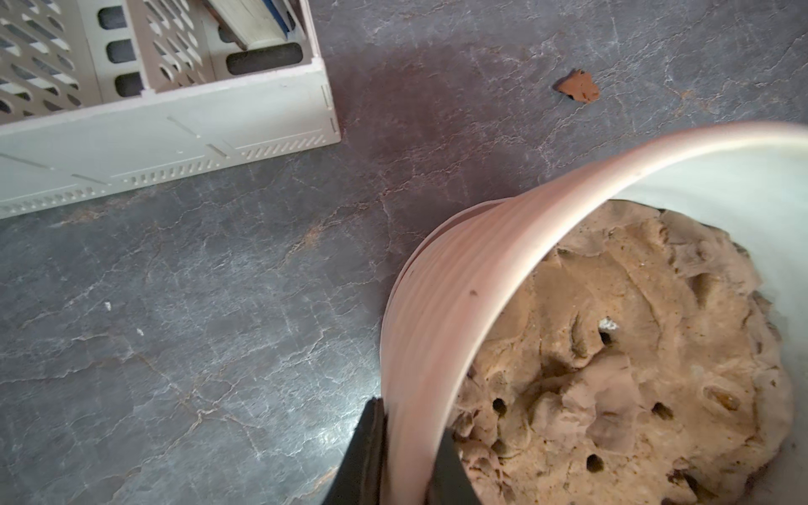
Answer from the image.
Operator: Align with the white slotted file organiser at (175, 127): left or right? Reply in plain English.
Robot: Confirmed: left.
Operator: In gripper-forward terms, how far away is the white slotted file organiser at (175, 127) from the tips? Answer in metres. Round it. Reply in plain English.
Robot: 0.10 meters forward.
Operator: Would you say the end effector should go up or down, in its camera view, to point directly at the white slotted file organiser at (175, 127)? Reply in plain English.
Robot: Up, in the image.
